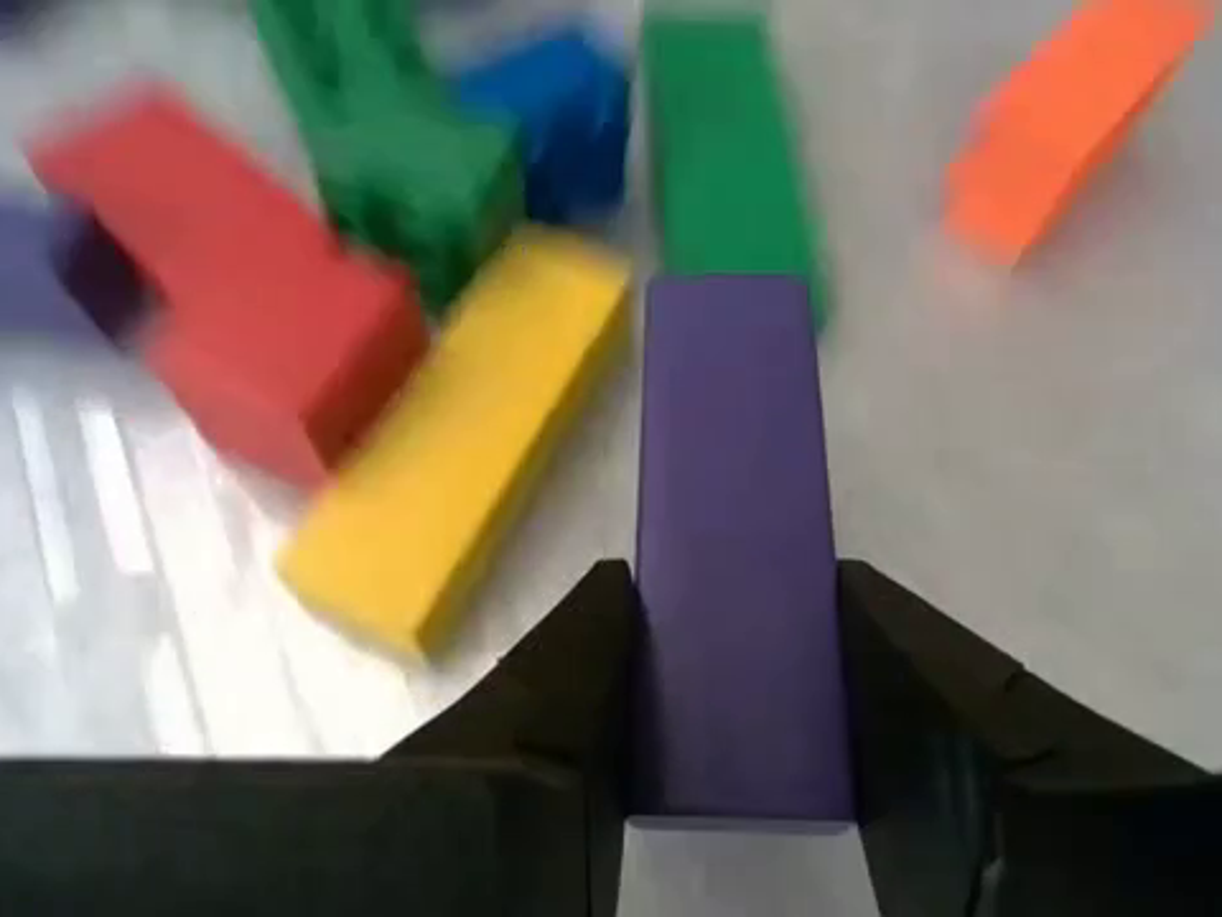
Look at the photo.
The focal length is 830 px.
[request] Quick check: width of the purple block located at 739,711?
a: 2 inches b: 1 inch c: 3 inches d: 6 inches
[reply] b
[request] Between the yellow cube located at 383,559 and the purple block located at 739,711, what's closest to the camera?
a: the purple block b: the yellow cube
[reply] a
